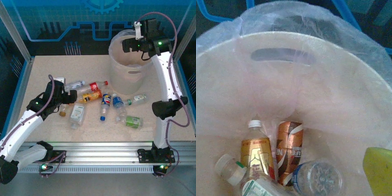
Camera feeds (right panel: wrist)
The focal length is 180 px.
**Question:** How far does the hand have to reach forward to get level with the brown bottle at (x=288, y=150) (metres)? Format: JSON
**Answer:** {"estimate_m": 0.220}

**Question:** How far do the arm's fingertips sit from the gold bottle at (x=257, y=154) (metres)? Format: JSON
**Answer:** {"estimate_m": 0.297}

**Question:** The brown bottle at (x=288, y=150) right of the gripper? Format: JSON
**Answer:** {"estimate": true}

